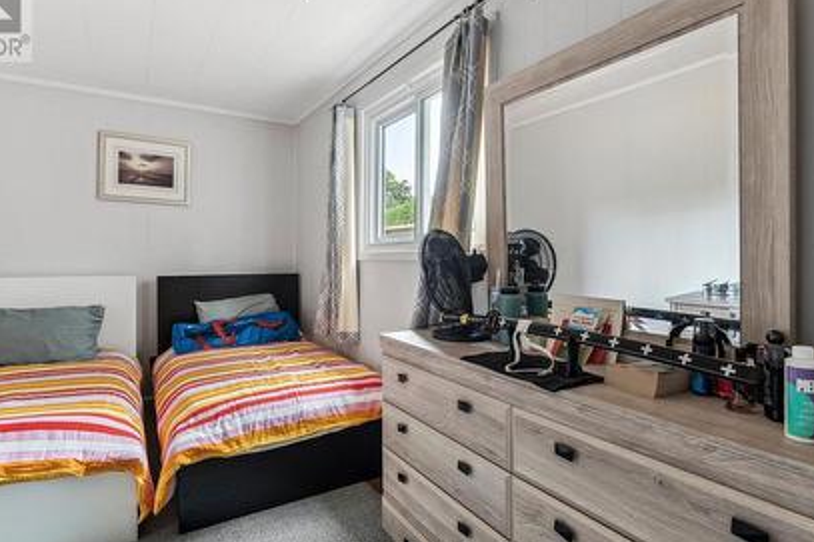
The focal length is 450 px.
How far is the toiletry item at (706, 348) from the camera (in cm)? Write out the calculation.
Edges: (705, 318), (703, 395)
True size ≈ 18.3 cm
Apparent size = √((705 - 703)² + (395 - 318)²) = 77 px
Depth = focal length × true size / apparent size = 450 × 18.3 / 77 = 106.9 cm
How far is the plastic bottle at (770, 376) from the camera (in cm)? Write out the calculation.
Edges: (774, 329), (768, 418)
True size ≈ 17.2 cm
Apparent size = √((774 - 768)² + (418 - 329)²) = 89 px
Depth = focal length × true size / apparent size = 450 × 17.2 / 89 = 87.0 cm
